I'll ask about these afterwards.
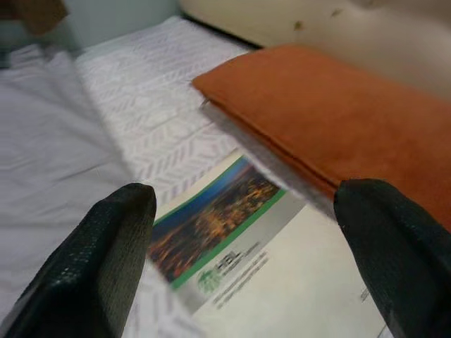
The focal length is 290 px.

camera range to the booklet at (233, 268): 330 millimetres
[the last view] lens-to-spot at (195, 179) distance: 430 millimetres
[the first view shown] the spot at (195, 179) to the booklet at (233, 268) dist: 151 millimetres
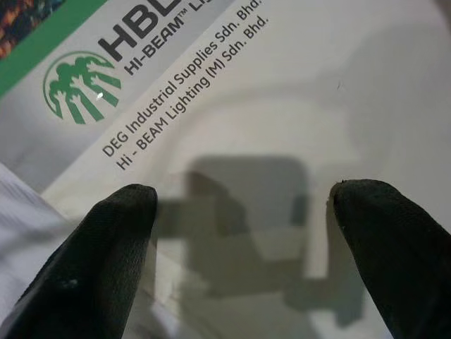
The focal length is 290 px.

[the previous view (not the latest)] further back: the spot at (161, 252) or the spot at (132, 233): The spot at (161, 252)
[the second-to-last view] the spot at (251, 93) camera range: 421 millimetres
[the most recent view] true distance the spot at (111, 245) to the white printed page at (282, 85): 83 millimetres
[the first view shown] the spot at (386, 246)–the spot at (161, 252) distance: 313 millimetres
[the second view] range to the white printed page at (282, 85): 112 millimetres
